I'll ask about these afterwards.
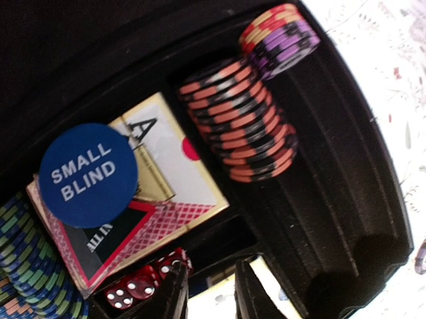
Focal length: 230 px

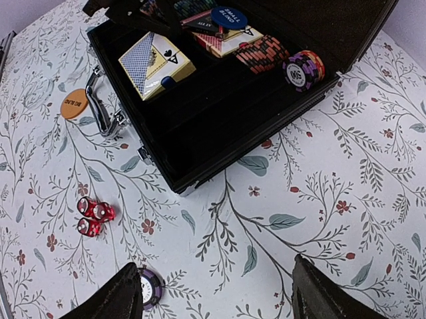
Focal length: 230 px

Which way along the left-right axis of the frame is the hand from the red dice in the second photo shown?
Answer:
right
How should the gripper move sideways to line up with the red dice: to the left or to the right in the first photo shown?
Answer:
left
